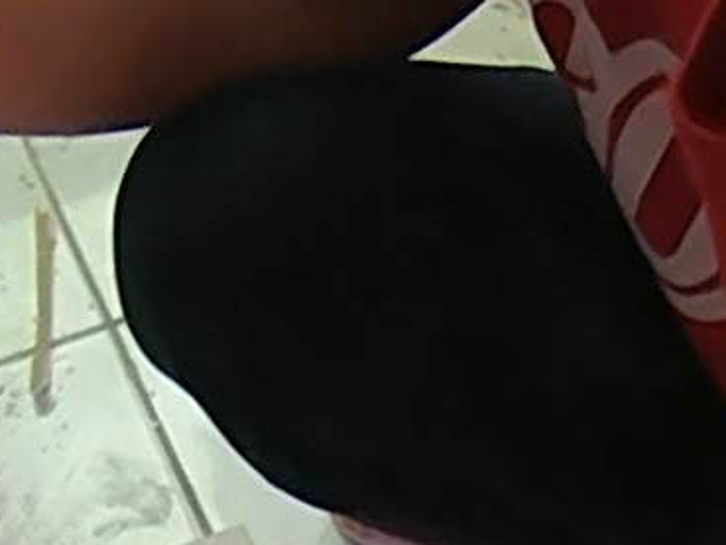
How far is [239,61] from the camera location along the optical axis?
0.434 m

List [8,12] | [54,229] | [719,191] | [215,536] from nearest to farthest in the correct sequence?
[719,191], [8,12], [215,536], [54,229]

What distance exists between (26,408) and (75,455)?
53 millimetres

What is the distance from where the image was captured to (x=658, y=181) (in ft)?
1.161

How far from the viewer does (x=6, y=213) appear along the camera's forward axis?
93.2 centimetres

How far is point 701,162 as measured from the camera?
259 mm

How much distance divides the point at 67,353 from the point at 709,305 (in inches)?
21.72

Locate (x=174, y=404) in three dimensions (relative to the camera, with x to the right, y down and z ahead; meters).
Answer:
(-0.123, 0.086, 0.806)

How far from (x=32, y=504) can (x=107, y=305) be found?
0.535ft

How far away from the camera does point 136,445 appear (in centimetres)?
79.6

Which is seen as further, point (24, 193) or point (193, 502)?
point (24, 193)

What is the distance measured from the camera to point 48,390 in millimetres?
820

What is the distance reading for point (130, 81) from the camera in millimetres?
438

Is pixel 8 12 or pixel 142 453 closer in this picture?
pixel 8 12

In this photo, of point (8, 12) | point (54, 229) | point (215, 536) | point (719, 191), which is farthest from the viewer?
point (54, 229)

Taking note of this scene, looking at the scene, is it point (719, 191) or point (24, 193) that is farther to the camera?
point (24, 193)

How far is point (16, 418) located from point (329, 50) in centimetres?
46.2

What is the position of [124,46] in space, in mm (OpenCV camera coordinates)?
(-84, -80, 430)

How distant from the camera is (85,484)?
0.772 metres

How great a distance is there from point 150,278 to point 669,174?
19.6 centimetres

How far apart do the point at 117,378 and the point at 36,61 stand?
429 millimetres

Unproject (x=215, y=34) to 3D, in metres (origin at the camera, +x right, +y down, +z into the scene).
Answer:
(-0.051, -0.083, 0.429)

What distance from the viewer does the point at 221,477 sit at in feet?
2.522
